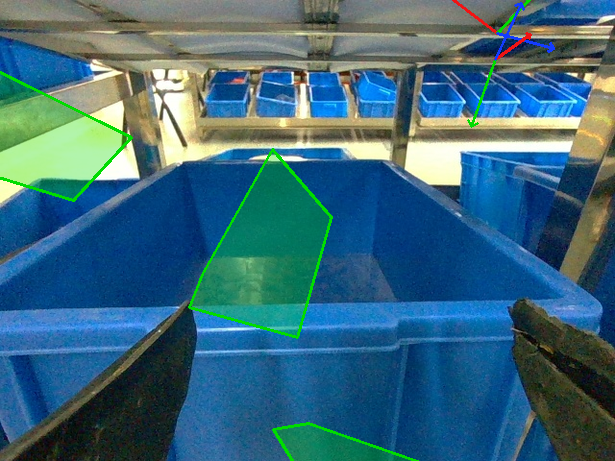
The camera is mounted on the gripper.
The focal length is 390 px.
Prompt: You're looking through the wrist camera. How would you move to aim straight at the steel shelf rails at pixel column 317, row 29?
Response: Left by 0.6 cm and up by 5.2 cm.

